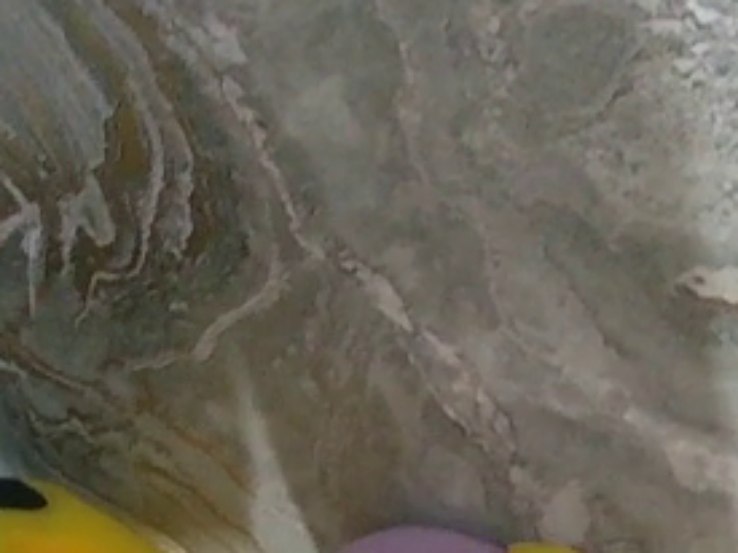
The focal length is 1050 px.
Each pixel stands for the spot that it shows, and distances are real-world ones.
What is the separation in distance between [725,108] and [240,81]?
0.176 feet

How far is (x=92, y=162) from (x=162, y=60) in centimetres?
1.8

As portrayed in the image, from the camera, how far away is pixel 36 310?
0.147 m

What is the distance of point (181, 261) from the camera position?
131 millimetres

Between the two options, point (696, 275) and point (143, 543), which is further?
point (143, 543)

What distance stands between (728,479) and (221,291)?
6.3 centimetres

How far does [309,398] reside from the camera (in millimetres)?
130

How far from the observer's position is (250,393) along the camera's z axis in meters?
0.134

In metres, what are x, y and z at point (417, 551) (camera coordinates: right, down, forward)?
(0.006, 0.031, 0.121)

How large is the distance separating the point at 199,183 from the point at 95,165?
0.051 ft

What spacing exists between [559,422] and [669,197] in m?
0.029

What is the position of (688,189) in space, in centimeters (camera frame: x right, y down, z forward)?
(3.1, -0.8, 9.7)

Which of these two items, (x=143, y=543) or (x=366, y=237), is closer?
(x=366, y=237)

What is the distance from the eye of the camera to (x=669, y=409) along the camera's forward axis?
0.107 m

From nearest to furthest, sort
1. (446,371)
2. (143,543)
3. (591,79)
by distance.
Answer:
(591,79)
(446,371)
(143,543)

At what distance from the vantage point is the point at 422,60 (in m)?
0.106

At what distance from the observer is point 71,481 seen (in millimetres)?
156

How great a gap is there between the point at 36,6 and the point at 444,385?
0.066 meters

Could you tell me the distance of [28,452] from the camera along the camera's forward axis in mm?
158

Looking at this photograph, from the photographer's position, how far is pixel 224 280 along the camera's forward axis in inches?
5.09

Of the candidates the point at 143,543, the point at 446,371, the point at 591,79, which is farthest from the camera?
the point at 143,543

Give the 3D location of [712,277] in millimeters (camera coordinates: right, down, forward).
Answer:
(34, 0, 100)

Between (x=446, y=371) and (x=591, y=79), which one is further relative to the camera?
(x=446, y=371)
